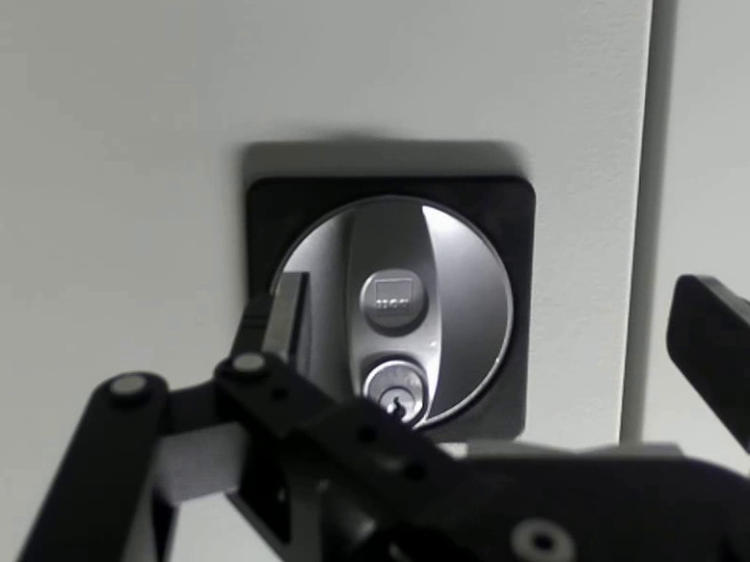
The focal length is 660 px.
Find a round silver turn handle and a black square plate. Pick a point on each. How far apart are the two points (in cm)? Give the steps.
Round silver turn handle: at (394, 303), depth ≈ 18.9 cm
Black square plate: at (506, 206), depth ≈ 19.6 cm
Gap across the image ≈ 4.4 cm
Depth gap = 19.6 − 18.9 = 0.7 cm
Distance = √(gap across the image² + depth gap²) = √(4.4² + 0.7²) = 4.5 cm
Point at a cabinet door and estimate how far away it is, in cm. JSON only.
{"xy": [40, 110], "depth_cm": 18.9}
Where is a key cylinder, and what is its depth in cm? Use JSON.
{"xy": [398, 386], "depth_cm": 19.1}
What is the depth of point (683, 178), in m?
0.200
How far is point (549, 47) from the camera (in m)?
0.191
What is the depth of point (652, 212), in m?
0.203
